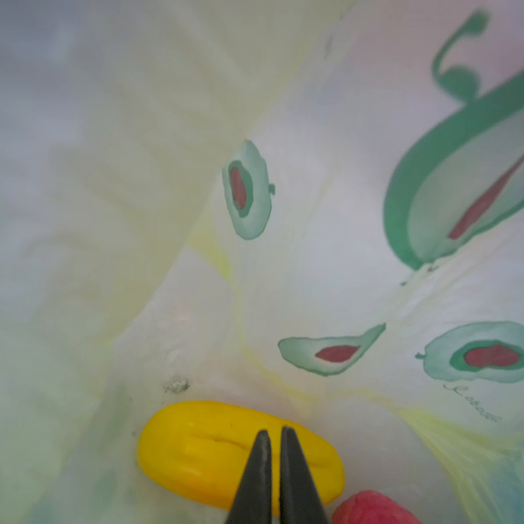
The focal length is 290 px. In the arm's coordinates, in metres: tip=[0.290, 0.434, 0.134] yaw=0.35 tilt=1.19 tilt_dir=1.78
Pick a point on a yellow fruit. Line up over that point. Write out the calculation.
Yellow fruit: at (197, 437)
Spot straight below the gripper: (220, 480)
Error right in the image ≈ -0.014 m
Error up in the image ≈ 0.018 m
Image right, in the arm's axes = (cos(yaw), sin(yaw)) = (cos(0.35), sin(0.35)) = (0.939, 0.343)
Image up, in the arm's axes = (-sin(yaw), cos(yaw)) = (-0.343, 0.939)
Move = error right · image right + error up · image up = -0.014 · (0.939, 0.343) + 0.018 · (-0.343, 0.939) = (-0.019, 0.012) m
New position = tip + move = (0.290, 0.434) + (-0.019, 0.012) = (0.271, 0.446) m
Length of the move = √((-0.019)² + 0.012²) = 0.022 m
Lined up already (within 0.02 m)? 0.022 ≥ 0.02, so no
